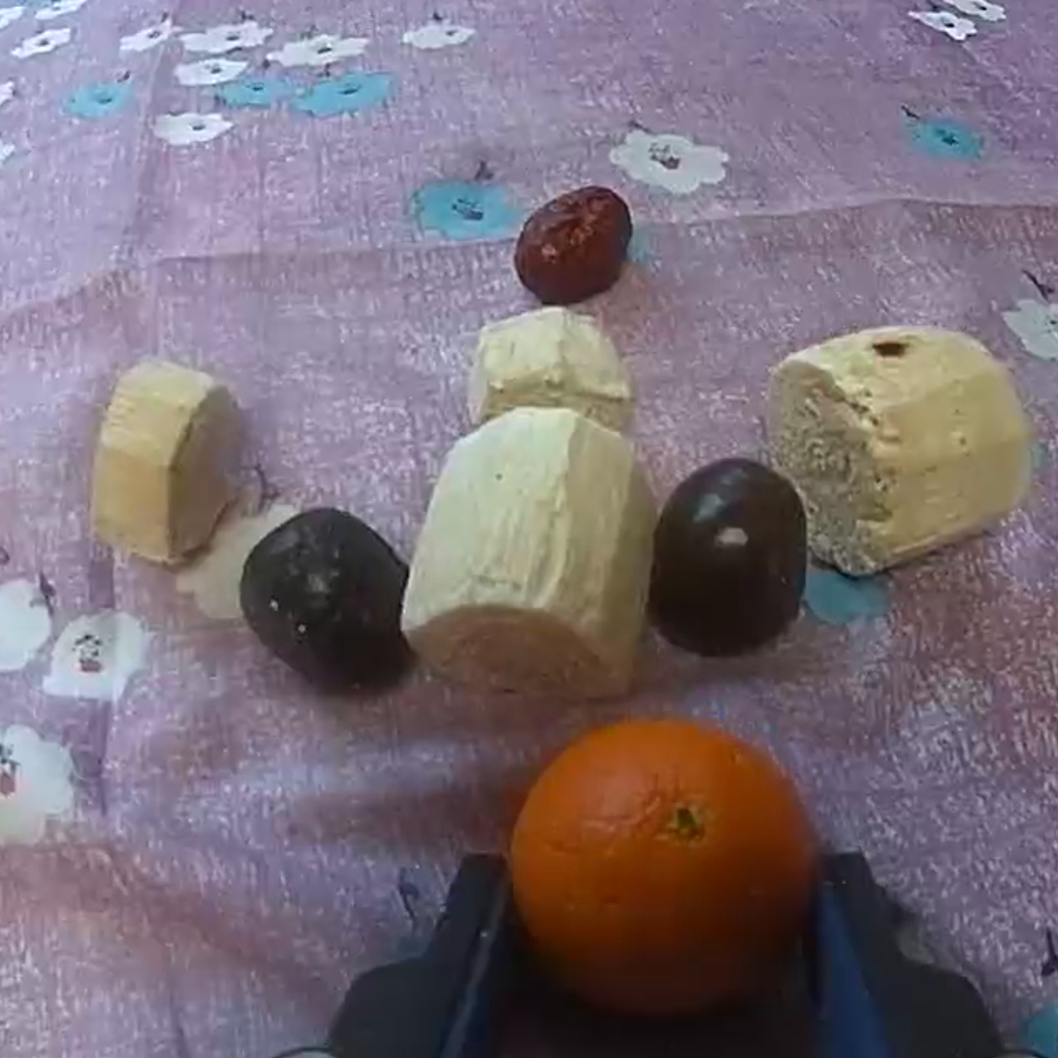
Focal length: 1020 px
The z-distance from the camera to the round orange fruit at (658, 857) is 0.104 m.
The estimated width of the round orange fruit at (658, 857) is 0.034 m.
